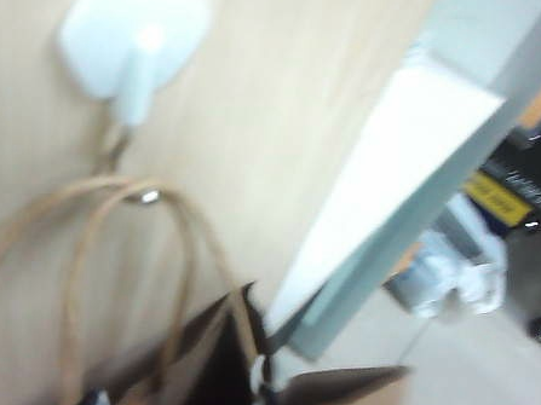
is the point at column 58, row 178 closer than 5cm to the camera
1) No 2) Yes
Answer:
1
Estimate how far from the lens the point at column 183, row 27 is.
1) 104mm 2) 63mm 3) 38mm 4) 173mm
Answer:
1
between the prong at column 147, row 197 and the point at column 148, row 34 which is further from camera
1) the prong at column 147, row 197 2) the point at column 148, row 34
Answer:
1
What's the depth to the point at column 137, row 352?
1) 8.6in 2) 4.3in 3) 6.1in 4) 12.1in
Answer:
1
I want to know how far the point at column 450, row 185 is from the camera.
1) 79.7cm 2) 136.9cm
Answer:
1
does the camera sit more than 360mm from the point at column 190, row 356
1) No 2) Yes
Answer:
1
